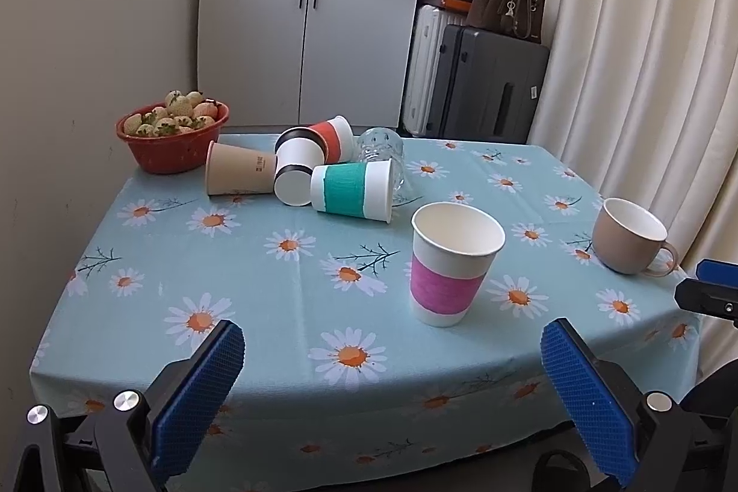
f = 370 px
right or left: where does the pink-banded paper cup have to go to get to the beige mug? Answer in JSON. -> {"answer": "right"}
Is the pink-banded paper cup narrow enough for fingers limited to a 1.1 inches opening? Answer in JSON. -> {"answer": false}
